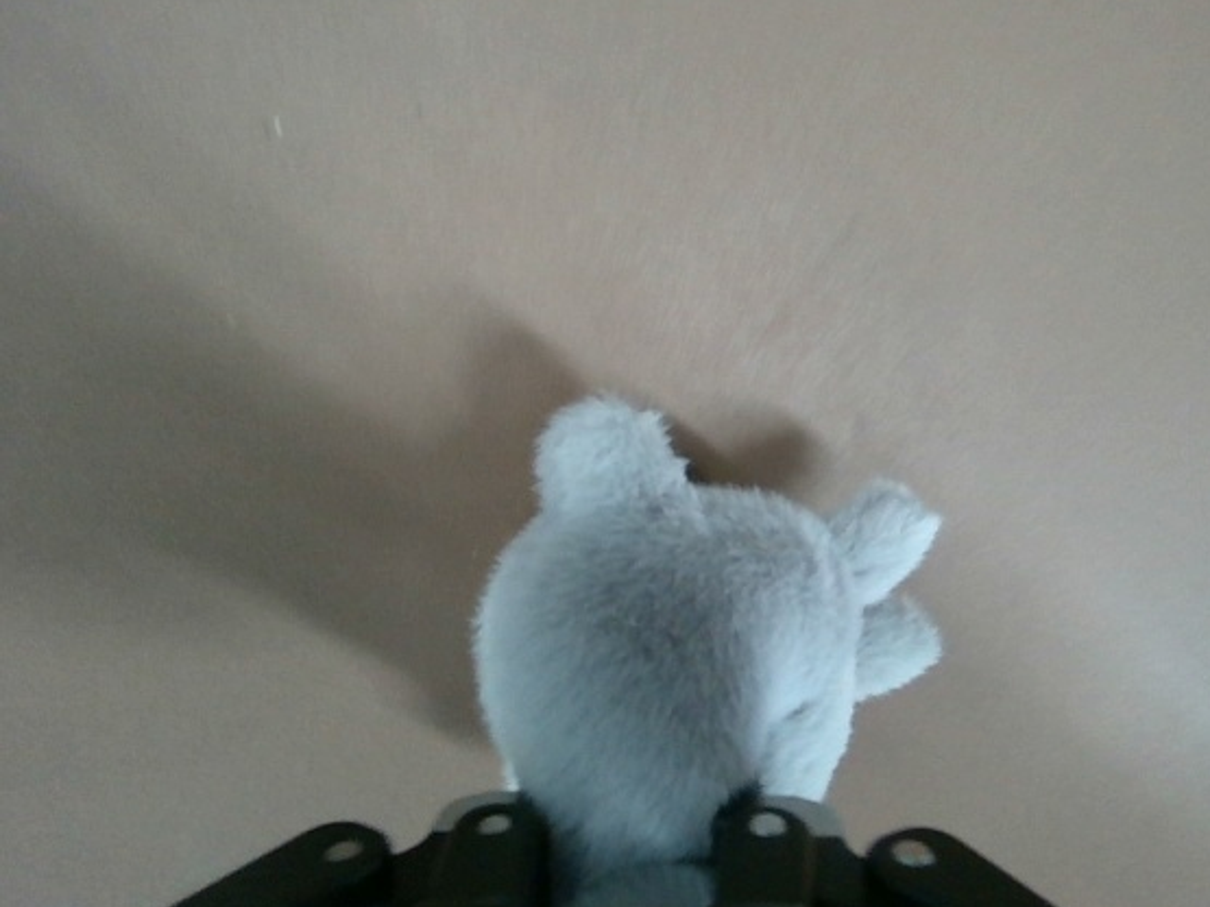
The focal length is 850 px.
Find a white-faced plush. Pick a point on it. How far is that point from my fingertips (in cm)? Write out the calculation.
Where the fingertips would meet: at (651, 793), depth ≈ 16.4 cm
White-faced plush: at (681, 637), depth ≈ 12.9 cm
Ahead = object depth − fingertip depth = 12.9 − 16.4 = -3.5 cm
Right of the fingertips ≈ 0.7 cm
Down from the fingertips ≈ -3.7 cm
Straight-line distance = √(ahead² + right² + down²) = √((-3.5)² + 0.7² + (-3.7)²) = 5.1 cm
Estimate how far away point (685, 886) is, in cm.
11.8
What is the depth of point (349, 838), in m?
0.115
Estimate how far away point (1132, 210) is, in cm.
20.0
